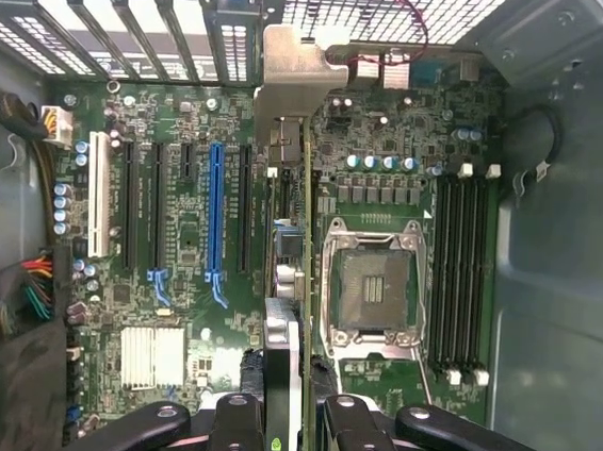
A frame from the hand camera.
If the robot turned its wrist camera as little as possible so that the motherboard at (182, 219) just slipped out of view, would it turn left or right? right
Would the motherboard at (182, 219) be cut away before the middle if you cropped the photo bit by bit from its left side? yes
